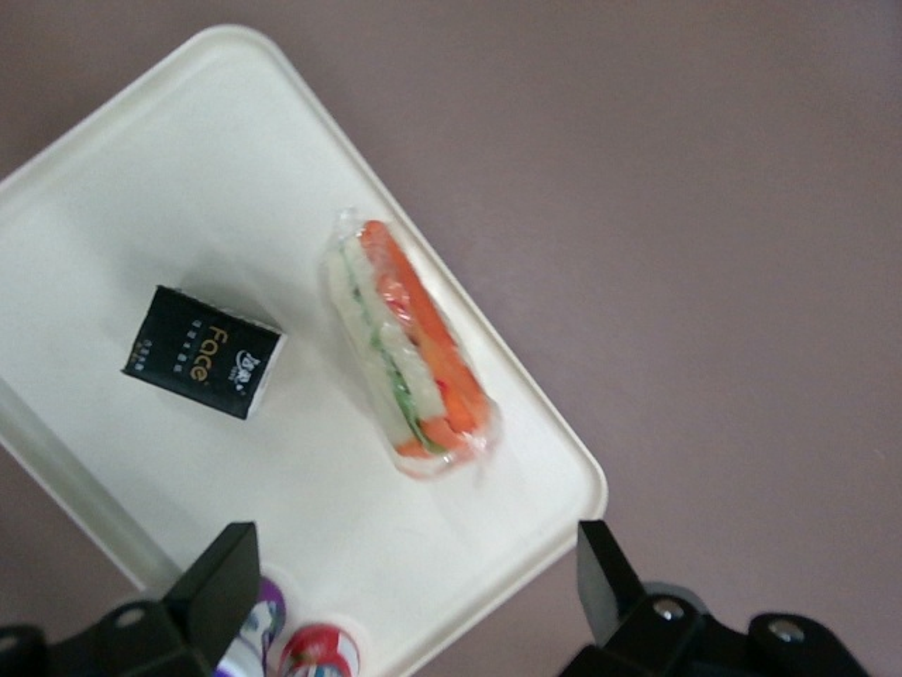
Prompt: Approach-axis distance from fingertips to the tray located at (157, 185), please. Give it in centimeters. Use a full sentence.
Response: In the pointing direction, the distance still to close between the jaws and the tray located at (157, 185) is 17.9 cm.

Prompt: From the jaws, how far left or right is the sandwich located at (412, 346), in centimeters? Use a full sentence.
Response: The off-center distance of the sandwich located at (412, 346) from the gripper centerline is 1.2 cm left.

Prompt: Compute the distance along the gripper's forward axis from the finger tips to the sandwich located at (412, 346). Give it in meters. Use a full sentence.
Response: Along where the gripper points, the separation between its tips and the sandwich located at (412, 346) is 0.108 m.

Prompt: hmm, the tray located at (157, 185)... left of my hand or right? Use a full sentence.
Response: In the photo, the tray located at (157, 185) is found to the left of the gripper.

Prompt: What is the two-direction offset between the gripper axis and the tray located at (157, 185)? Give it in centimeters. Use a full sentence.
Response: The in-plane displacement from the gripper axis to the tray located at (157, 185) amounts to 16.8 cm left and 12.2 cm up.

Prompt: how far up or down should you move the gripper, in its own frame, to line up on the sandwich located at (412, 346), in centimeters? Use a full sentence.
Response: The up/down move of the end effector in its own frame that lines it up with the sandwich located at (412, 346) is 3.6 cm up.

